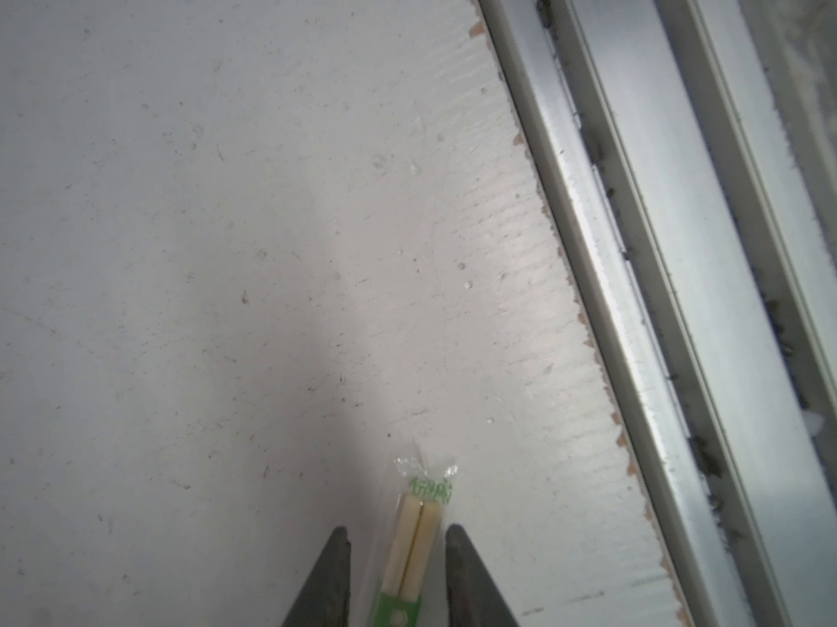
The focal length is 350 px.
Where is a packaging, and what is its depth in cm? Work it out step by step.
Location: (418, 497)
Edge pixels: (377, 535), (433, 550)
Size in pixels = sqrt((433 - 377)^2 + (550 - 535)^2) = 58 px
True size: about 1.8 cm
Depth = focal length * true size / size in pixels = 350 * 1.8 / 58 = 10.9 cm
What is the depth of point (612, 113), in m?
0.102
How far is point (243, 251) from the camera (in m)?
0.117
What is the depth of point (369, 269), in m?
0.112
